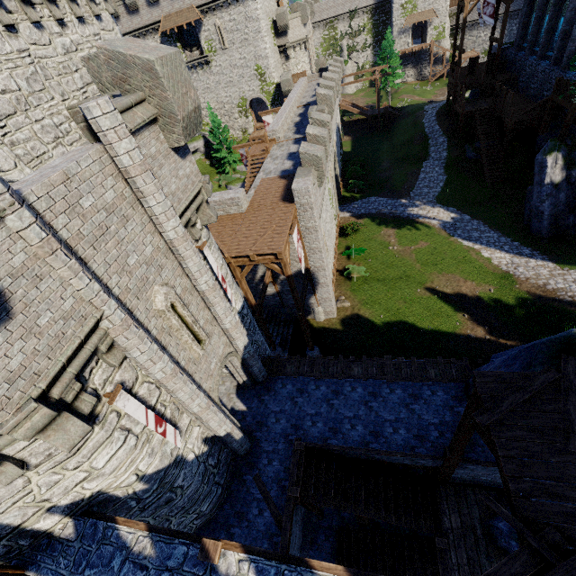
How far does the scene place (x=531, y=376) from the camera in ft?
19.4

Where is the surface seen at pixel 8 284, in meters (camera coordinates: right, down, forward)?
(-3.92, -0.04, 4.04)

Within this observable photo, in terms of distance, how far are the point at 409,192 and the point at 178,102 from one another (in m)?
30.5

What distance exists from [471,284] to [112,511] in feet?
77.9

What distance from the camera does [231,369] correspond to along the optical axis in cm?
1192

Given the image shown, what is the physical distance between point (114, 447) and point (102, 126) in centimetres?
664

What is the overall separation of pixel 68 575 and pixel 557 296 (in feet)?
83.9

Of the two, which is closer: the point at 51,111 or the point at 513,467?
the point at 513,467

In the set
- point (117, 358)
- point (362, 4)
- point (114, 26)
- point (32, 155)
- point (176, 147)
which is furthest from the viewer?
point (362, 4)

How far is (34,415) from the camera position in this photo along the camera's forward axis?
416 cm

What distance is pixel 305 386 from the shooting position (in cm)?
1245

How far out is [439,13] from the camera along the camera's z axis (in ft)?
176

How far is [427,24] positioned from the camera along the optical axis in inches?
2168

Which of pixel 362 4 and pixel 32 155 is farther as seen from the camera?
pixel 362 4

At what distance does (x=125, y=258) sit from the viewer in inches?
257

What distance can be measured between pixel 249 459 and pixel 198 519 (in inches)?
93.1

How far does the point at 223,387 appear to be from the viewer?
13.4 metres

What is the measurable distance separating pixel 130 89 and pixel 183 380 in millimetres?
7109

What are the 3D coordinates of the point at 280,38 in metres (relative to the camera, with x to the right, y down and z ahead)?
(-1.02, -33.17, 38.25)

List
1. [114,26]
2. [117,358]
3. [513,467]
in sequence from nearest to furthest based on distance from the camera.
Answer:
[513,467] < [117,358] < [114,26]

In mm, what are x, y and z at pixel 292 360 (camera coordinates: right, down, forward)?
(232, 3400, 13516)

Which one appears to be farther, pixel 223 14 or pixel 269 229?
pixel 223 14

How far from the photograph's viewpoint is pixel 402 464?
1094 centimetres
